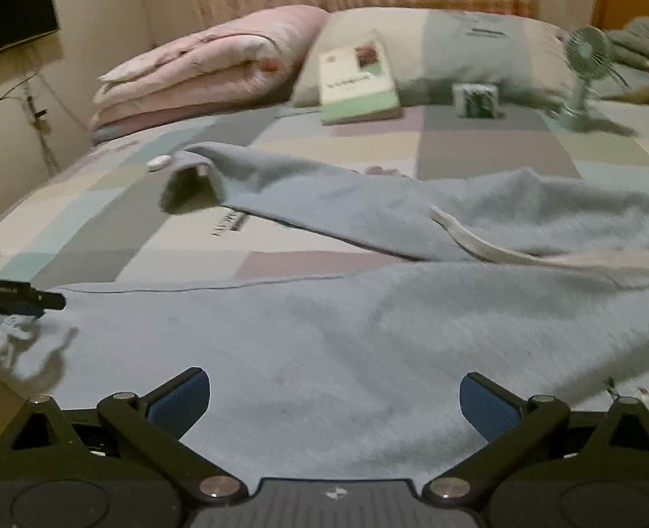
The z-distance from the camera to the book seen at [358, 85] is 78.4 centimeters.
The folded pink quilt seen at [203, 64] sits 100.4 centimeters from the camera.
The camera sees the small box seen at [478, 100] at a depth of 65.2 centimeters.
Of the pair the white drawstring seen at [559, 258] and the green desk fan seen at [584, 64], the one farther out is the green desk fan.
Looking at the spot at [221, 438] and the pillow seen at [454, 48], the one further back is the pillow seen at [454, 48].
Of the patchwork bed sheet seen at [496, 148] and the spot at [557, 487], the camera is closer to the spot at [557, 487].
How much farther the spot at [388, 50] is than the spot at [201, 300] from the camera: 40.5 centimeters.
